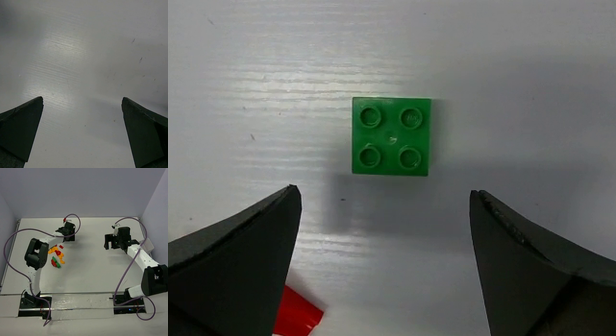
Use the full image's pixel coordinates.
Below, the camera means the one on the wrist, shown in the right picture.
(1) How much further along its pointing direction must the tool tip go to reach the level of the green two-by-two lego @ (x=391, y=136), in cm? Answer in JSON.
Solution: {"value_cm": 2.4}
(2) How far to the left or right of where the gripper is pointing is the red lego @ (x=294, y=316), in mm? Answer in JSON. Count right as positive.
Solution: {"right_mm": -42}
